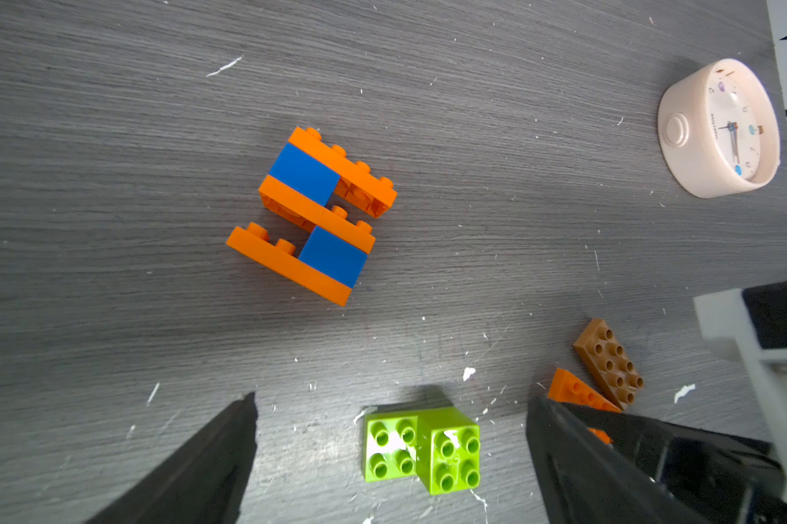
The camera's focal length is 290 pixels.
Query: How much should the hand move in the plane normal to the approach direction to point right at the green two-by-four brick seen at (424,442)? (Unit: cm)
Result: Right: 2.3 cm, then down: 7.9 cm.
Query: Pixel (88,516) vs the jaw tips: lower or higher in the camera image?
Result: Lower.
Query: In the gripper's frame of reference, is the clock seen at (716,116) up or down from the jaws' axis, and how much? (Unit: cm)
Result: Up: 7.1 cm.
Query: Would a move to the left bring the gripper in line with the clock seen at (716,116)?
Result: No.
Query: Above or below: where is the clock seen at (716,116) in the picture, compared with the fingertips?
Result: Above.
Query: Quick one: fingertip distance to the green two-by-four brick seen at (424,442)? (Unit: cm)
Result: ~9.2 cm.
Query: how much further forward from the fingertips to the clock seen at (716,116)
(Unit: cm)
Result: ~24.9 cm.
